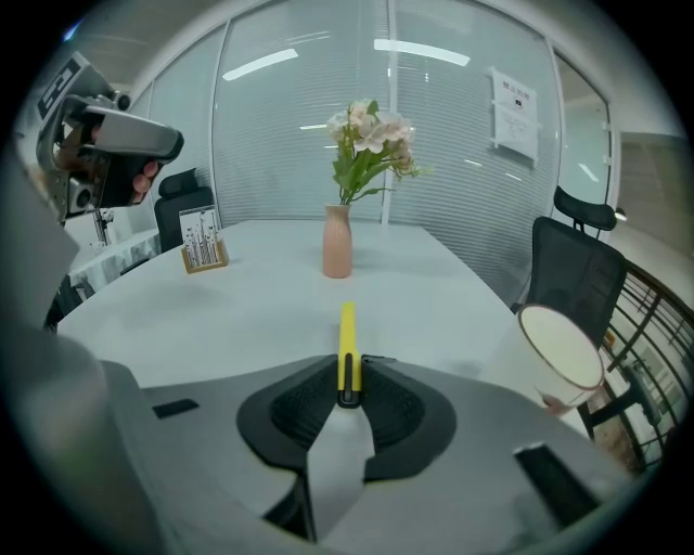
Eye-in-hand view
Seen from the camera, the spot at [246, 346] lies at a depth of 16.2 cm.
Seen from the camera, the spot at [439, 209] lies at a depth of 74.4 cm.
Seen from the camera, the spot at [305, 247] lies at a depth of 46.3 cm.
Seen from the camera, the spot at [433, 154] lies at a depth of 62.8 cm.
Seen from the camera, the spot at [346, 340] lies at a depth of 12.3 cm.
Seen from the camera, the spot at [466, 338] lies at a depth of 17.4 cm.
